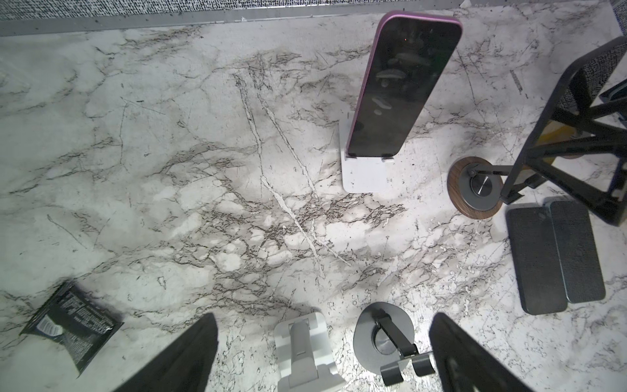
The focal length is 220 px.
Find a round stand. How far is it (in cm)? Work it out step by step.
Position in the image: (473, 192)
Endpoints: (475, 156), (475, 218)
Apparent size = 218 − 156 = 62 px
True size ≈ 9.4 cm
Distance = focal length × true size / apparent size = 220 × 9.4 / 62 = 33.4 cm
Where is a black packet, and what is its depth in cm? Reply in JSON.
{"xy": [68, 320], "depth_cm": 23.5}
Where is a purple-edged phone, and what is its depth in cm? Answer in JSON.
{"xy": [416, 40], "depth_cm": 17.8}
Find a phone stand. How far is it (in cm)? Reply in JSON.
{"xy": [364, 176], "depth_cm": 31.9}
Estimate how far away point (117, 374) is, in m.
0.25
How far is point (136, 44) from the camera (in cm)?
31.5
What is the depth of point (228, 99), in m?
0.32
